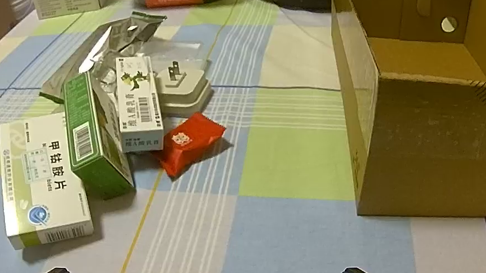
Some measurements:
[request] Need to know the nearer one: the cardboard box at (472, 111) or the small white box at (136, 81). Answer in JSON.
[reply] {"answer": "cardboard box"}
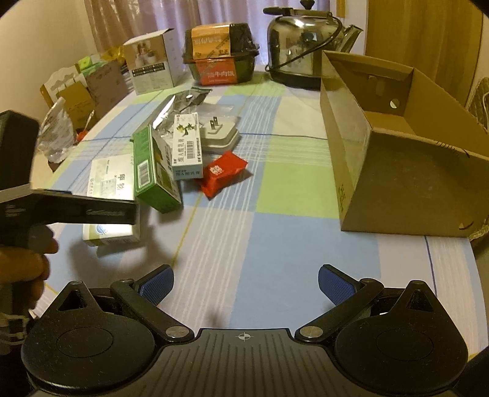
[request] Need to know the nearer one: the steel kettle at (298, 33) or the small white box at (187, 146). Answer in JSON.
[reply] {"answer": "small white box"}
